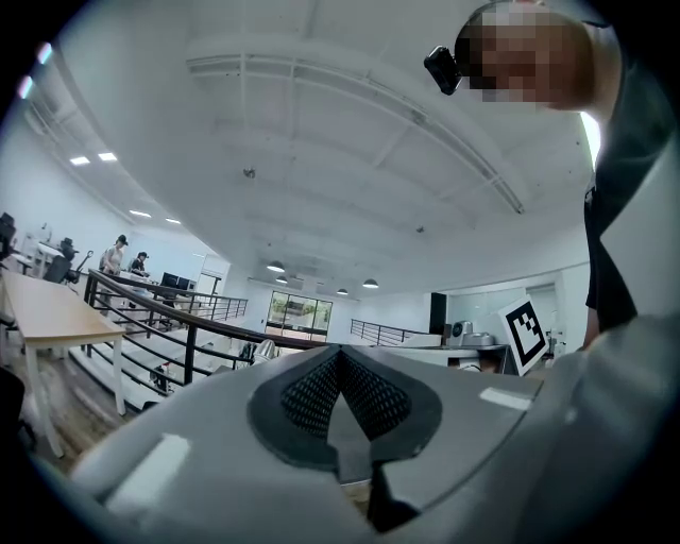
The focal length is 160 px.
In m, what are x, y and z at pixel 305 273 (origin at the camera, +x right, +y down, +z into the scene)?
(-1.634, 0.205, 7.505)

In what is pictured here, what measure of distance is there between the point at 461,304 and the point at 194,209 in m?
7.626

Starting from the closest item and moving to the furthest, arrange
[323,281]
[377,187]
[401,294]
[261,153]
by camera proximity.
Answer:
1. [261,153]
2. [377,187]
3. [401,294]
4. [323,281]

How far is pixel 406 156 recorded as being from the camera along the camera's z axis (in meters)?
2.107

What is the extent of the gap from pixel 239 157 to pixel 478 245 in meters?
5.484

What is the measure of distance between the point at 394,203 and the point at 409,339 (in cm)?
299.4

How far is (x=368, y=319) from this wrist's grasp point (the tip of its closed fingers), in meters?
7.508

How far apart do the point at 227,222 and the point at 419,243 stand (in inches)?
212.42

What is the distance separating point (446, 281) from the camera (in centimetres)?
386.5

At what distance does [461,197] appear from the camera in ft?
8.288

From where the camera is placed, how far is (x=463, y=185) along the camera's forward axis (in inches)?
88.69

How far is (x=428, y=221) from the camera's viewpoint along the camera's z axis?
352.2 cm

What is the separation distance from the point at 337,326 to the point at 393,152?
24.242ft

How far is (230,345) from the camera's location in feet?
20.888

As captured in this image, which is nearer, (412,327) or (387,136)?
(387,136)

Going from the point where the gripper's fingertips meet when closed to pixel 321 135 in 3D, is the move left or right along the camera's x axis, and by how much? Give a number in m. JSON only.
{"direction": "left", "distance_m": 0.284}

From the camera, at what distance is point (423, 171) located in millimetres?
2285

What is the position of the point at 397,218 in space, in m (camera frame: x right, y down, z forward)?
(1.407, -1.240, 3.676)

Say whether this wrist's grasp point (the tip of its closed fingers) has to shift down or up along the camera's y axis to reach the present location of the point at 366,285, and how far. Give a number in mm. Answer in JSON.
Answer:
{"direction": "down", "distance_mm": 479}

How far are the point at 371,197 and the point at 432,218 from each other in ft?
5.152

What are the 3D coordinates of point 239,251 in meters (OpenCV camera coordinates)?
(-3.309, -0.595, 4.787)

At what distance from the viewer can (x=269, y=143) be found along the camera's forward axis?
2120 millimetres

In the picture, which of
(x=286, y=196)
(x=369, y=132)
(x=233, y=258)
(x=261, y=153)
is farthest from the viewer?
(x=233, y=258)

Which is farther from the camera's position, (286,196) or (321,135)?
(286,196)

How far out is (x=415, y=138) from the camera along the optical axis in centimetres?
176.2

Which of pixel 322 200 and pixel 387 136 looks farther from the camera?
pixel 322 200

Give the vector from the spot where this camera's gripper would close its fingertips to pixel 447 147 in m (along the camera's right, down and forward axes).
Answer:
(1.385, -1.634, 1.429)
